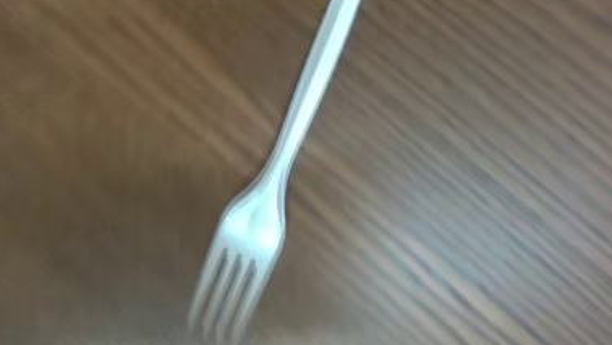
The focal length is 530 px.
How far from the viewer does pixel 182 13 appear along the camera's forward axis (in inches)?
8.50

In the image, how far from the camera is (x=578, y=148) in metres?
0.227

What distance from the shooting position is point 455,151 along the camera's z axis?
22.4 cm

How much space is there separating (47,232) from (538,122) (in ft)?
0.687

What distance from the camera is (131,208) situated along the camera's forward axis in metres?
0.214

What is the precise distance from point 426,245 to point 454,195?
0.024 m

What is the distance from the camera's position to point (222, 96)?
217 mm

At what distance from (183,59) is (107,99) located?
0.036 meters

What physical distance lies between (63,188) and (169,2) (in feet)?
0.290

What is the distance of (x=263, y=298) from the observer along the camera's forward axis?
21.8 cm

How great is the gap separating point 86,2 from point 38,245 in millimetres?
103

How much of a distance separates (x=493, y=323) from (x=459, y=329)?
1.5 cm

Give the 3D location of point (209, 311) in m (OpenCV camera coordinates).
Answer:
(-0.041, 0.059, 0.217)

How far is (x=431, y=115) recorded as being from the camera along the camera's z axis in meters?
0.223

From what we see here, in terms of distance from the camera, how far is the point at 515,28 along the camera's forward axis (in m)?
0.225

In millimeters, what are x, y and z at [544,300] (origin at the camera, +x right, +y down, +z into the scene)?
(100, 54, 226)

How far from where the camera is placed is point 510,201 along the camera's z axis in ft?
0.739

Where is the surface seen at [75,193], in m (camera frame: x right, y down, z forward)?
(-0.097, 0.009, 0.213)
